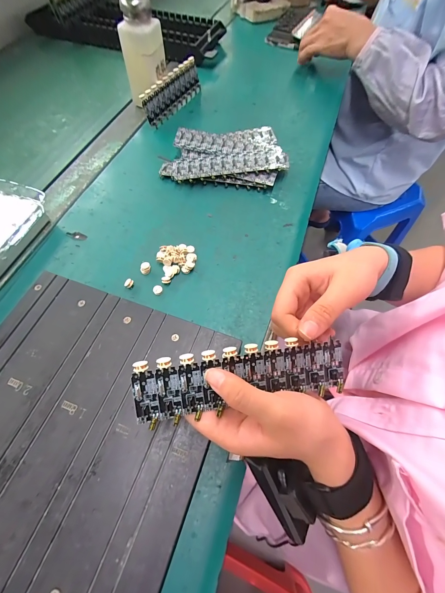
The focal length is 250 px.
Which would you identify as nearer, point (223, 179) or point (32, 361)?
point (32, 361)

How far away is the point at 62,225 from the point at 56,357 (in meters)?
0.178

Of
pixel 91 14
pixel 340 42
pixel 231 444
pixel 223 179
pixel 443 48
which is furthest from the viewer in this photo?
pixel 91 14

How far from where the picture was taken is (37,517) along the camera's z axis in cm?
18.5

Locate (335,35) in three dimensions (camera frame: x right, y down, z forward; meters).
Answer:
(0.206, -0.476, 0.463)

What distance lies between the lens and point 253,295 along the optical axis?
0.291 meters

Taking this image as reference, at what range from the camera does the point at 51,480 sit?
195 mm

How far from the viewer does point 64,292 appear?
0.879 ft

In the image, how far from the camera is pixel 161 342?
0.247m

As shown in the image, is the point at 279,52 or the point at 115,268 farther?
the point at 279,52

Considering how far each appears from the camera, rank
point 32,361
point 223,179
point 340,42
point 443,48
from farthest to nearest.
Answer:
point 340,42, point 443,48, point 223,179, point 32,361

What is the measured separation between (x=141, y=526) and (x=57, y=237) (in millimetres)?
313

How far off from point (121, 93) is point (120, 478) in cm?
61.0

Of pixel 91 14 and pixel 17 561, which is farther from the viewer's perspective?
pixel 91 14

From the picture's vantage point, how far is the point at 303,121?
0.461m

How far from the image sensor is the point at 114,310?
26.1 cm

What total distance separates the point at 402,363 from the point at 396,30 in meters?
0.579

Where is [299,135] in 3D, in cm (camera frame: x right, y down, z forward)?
(13.5, -28.2, 44.5)

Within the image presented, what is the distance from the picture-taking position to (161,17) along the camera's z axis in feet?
1.790

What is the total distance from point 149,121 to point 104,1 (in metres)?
0.419

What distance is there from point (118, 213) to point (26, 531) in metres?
0.318

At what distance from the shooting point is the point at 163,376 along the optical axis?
178mm

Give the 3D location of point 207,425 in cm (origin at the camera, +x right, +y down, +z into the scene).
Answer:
(-1.1, 9.1, 18.0)
